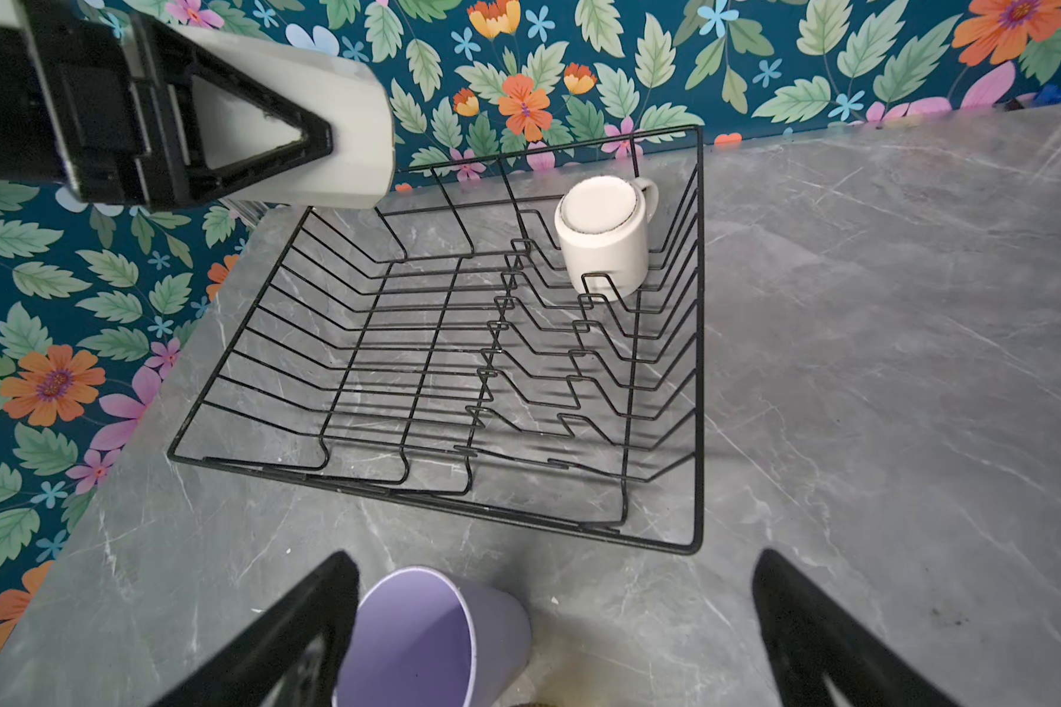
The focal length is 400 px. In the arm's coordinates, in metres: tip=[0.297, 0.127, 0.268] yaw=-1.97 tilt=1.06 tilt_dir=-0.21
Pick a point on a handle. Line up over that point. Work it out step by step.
Handle: at (644, 183)
Where the gripper would land: (648, 606)
Offset right in the picture ≈ 0.046 m
Offset up in the picture ≈ 0.317 m
Picture right, in the arm's axes = (cos(yaw), sin(yaw)) = (cos(-1.97), sin(-1.97)) = (-0.389, -0.921)
Picture up, in the arm's axes = (-sin(yaw), cos(yaw)) = (0.921, -0.389)
Move = offset right × picture right + offset up × picture up = 0.046 × (-0.389, -0.921) + 0.317 × (0.921, -0.389) = (0.274, -0.166) m
Target = tip + move = (0.297, 0.127) + (0.274, -0.166) = (0.571, -0.039) m
Length of the move = √(0.274² + (-0.166)²) = 0.320 m
Already lined up (within 0.02 m)? 0.320 ≥ 0.02, so no
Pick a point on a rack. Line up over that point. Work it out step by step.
Rack: at (423, 375)
Where the gripper would land: (648, 606)
Offset right in the picture ≈ -0.226 m
Offset up in the picture ≈ 0.211 m
Picture right, in the arm's axes = (cos(yaw), sin(yaw)) = (cos(-1.97), sin(-1.97)) = (-0.389, -0.921)
Picture up, in the arm's axes = (-sin(yaw), cos(yaw)) = (0.921, -0.389)
Move = offset right × picture right + offset up × picture up = -0.226 × (-0.389, -0.921) + 0.211 × (0.921, -0.389) = (0.282, 0.126) m
Target = tip + move = (0.297, 0.127) + (0.282, 0.126) = (0.579, 0.253) m
Length of the move = √(0.282² + 0.126²) = 0.309 m
Already lined up (within 0.02 m)? 0.309 ≥ 0.02, so no
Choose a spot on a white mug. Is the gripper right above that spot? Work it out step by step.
White mug: at (605, 210)
Where the gripper would land: (648, 606)
Offset right in the picture ≈ 0.009 m (measured parallel to the ground, though from here the point appears left of the landing spot)
Offset up in the picture ≈ 0.274 m
Picture right, in the arm's axes = (cos(yaw), sin(yaw)) = (cos(-1.97), sin(-1.97)) = (-0.389, -0.921)
Picture up, in the arm's axes = (-sin(yaw), cos(yaw)) = (0.921, -0.389)
Move = offset right × picture right + offset up × picture up = 0.009 × (-0.389, -0.921) + 0.274 × (0.921, -0.389) = (0.249, -0.115) m
Target = tip + move = (0.297, 0.127) + (0.249, -0.115) = (0.546, 0.012) m
Length of the move = √(0.249² + (-0.115)²) = 0.274 m
Lined up (within 0.02 m)? 0.274 ≥ 0.02, so no
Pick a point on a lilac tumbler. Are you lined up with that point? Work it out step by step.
Lilac tumbler: at (443, 634)
Where the gripper would land: (648, 606)
Offset right in the picture ≈ -0.151 m
Offset up in the picture ≈ -0.019 m
Picture right, in the arm's axes = (cos(yaw), sin(yaw)) = (cos(-1.97), sin(-1.97)) = (-0.389, -0.921)
Picture up, in the arm's axes = (-sin(yaw), cos(yaw)) = (0.921, -0.389)
Move = offset right × picture right + offset up × picture up = -0.151 × (-0.389, -0.921) + (-0.019) × (0.921, -0.389) = (0.041, 0.146) m
Target = tip + move = (0.297, 0.127) + (0.041, 0.146) = (0.338, 0.273) m
Length of the move = √(0.041² + 0.146²) = 0.152 m
Lined up (within 0.02 m)? 0.152 ≥ 0.02, so no
